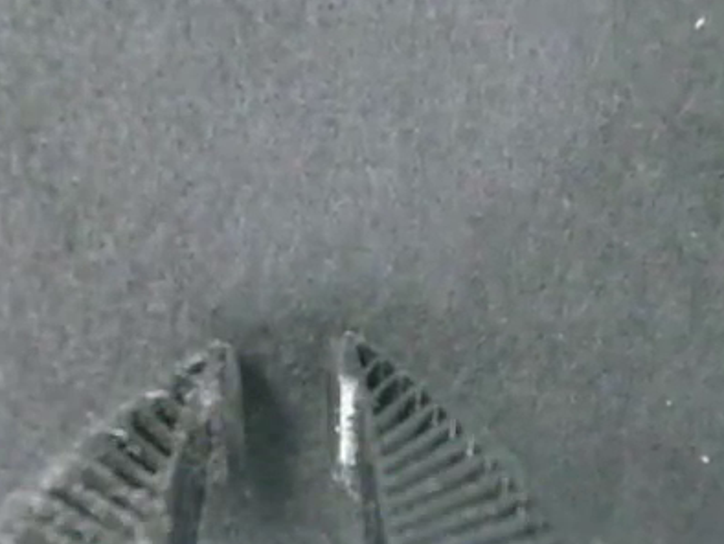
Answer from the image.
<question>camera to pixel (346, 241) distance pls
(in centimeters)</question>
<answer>around 12.6 centimeters</answer>
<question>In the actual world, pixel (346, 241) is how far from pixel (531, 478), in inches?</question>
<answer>around 1.9 inches</answer>
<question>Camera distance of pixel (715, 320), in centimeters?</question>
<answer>around 13.7 centimeters</answer>
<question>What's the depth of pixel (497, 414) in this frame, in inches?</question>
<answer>around 5.2 inches</answer>
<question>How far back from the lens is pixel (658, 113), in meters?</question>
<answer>around 0.132 meters</answer>
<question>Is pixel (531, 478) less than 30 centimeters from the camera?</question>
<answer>yes</answer>
